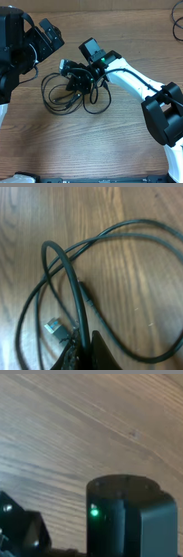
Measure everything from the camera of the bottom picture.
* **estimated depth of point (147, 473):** 62 centimeters.
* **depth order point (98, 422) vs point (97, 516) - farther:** Point (98, 422).
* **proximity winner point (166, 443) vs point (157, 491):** Point (157, 491).
